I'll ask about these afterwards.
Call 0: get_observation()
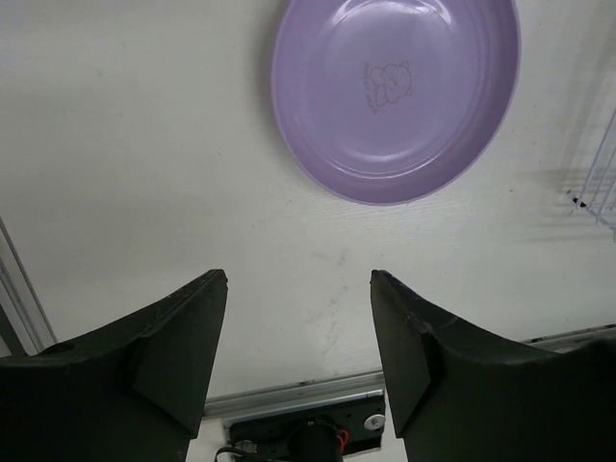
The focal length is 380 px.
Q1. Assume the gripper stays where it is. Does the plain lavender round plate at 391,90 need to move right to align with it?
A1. No.

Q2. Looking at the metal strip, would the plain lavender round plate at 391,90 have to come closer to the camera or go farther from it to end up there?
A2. Farther.

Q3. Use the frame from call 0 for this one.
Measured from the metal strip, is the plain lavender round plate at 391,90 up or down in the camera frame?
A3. Up.

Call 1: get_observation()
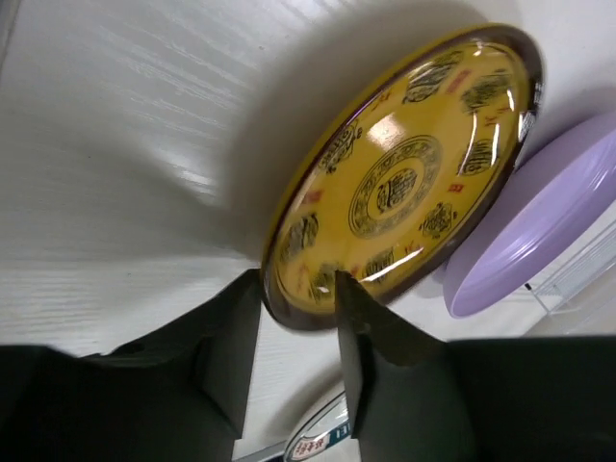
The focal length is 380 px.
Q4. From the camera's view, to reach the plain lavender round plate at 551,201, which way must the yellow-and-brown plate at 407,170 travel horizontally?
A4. Right.

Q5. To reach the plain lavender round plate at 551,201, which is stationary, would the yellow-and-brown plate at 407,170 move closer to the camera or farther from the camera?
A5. Farther.

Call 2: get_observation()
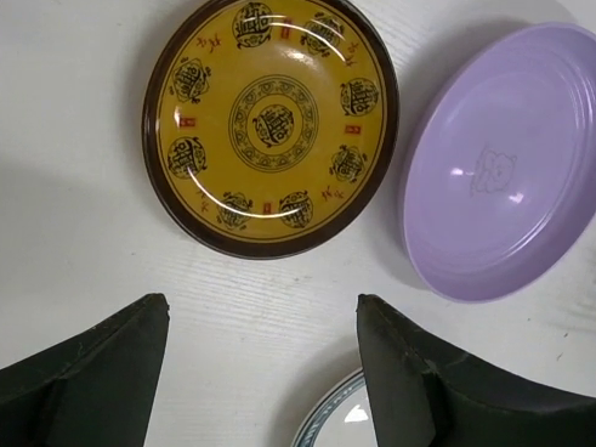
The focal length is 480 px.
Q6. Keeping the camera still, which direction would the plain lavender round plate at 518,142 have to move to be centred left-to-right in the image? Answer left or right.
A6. Left.

